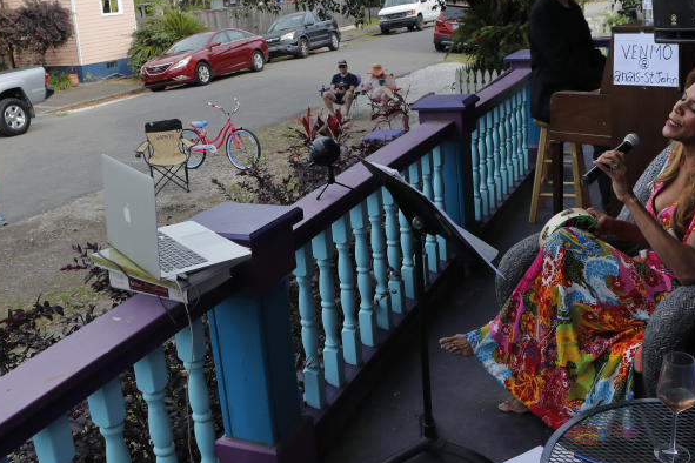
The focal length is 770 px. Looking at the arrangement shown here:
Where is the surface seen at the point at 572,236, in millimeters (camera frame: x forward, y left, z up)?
(2726, -793, -17)

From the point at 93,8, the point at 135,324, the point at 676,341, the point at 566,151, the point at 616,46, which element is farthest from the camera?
the point at 93,8

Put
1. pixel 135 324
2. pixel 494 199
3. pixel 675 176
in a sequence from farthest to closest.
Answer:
pixel 494 199 → pixel 675 176 → pixel 135 324

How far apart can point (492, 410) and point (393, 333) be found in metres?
0.65

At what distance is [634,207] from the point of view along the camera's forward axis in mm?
2522

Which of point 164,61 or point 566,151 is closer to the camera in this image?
point 566,151

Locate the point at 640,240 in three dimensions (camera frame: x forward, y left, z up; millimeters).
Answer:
(3155, -1195, -33)

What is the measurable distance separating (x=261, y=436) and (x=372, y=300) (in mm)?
1090

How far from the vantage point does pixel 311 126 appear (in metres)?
7.12

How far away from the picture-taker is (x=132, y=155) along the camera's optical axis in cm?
1183

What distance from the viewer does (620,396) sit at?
264 cm

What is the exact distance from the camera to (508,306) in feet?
9.66

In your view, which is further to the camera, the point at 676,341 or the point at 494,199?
the point at 494,199

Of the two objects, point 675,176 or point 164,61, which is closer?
point 675,176

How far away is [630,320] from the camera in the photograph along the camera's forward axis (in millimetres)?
2752

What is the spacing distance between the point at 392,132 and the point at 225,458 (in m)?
5.03

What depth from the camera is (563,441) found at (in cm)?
198

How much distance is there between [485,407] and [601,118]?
2.21 m

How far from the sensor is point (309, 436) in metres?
2.78

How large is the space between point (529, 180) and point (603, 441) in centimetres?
474

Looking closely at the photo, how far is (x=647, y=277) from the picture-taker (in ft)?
9.29

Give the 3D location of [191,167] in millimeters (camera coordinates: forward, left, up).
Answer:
(10405, 2127, 876)

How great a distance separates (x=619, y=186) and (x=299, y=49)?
2153cm
